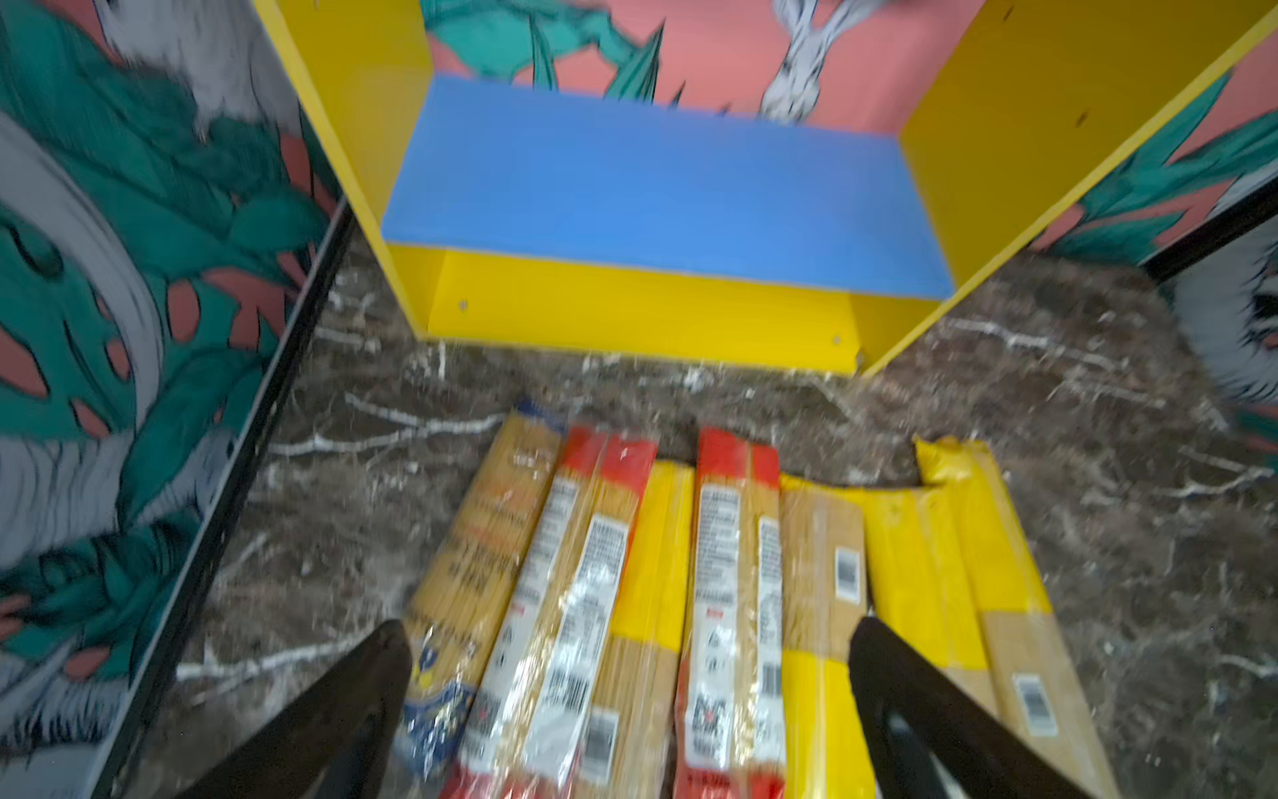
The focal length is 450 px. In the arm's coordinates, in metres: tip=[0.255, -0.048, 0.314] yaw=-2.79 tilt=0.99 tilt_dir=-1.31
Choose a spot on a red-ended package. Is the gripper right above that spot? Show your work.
Red-ended package: at (729, 714)
Spot straight below the gripper: (575, 652)
Gap right in the picture ≈ 0.114 m
Gap up in the picture ≈ -0.037 m
Picture right, in the arm's axes = (cos(yaw), sin(yaw)) = (cos(-2.79), sin(-2.79)) = (-0.939, -0.344)
Picture up, in the arm's axes = (-sin(yaw), cos(yaw)) = (0.344, -0.939)
Move = gap right × picture right + gap up × picture up = 0.114 × (-0.939, -0.344) + (-0.037) × (0.344, -0.939) = (-0.120, -0.004) m
New position = tip + move = (0.255, -0.048) + (-0.120, -0.004) = (0.135, -0.052) m
Distance to move = √((-0.120)² + (-0.004)²) = 0.120 m
Lined up (within 0.02 m)? 0.120 ≥ 0.02, so no
